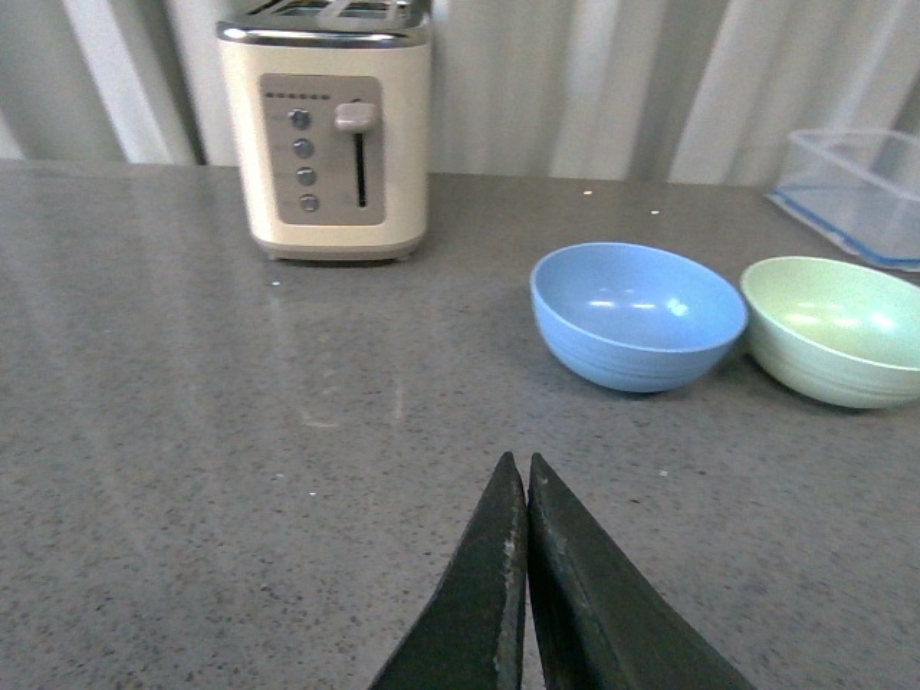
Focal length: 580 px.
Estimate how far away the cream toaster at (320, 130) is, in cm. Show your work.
Physical size ≈ 14.3 cm
Edges: (235, 130), (427, 130)
Size in pixels = 427 - 235 = 192 px
Distance from the camera = focal length · physical size / size in pixels = 580 · 14.3 / 192 = 43.2 cm
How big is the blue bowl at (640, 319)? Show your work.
Physical size ≈ 13.0 cm
Edges: (535, 317), (746, 317)
Size in pixels = 746 - 535 = 211 px
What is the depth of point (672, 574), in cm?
26.7
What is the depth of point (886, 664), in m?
0.236
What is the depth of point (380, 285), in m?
0.471
